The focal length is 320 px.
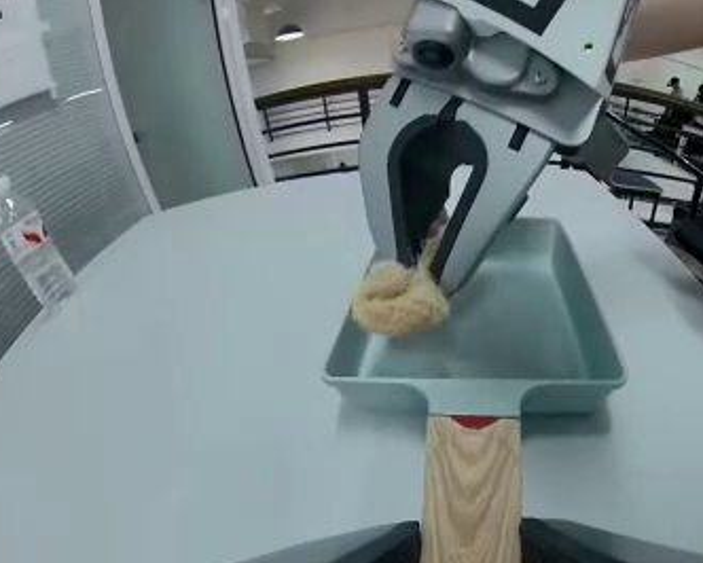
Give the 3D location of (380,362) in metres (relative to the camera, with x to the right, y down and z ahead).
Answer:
(0.018, 0.055, 0.214)

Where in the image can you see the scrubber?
(399, 303)

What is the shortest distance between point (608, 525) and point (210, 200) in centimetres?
77.8

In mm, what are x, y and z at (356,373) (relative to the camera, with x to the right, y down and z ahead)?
(2, 60, 208)

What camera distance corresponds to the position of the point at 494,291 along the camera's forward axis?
24.7 cm

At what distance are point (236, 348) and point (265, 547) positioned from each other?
161 mm

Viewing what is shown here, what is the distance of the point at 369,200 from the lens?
0.586 ft

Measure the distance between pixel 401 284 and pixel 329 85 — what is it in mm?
2386

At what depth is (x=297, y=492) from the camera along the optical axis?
6.01 inches

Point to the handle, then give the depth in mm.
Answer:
(469, 545), 73 mm

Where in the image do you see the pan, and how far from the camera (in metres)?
(541, 333), 0.197 metres

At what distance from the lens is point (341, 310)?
0.899ft

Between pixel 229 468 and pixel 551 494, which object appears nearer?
pixel 551 494

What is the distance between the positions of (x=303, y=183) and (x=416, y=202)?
1.501 feet

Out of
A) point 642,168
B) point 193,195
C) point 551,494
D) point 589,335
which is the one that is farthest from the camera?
point 193,195

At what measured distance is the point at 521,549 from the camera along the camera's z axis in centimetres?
6.6

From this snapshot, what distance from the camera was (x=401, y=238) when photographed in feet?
0.562

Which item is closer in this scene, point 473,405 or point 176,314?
point 473,405

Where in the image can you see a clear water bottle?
(30, 250)

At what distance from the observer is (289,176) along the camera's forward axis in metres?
2.545

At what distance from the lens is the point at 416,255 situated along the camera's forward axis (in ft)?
0.592
